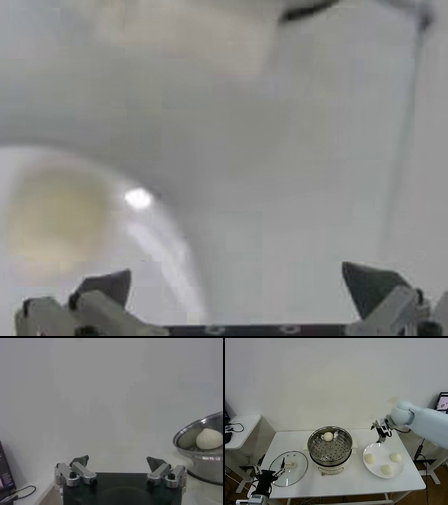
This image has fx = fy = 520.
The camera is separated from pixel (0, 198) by 15.6in.
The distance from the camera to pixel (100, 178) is 16.4in.
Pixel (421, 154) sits 23.0in from the camera.
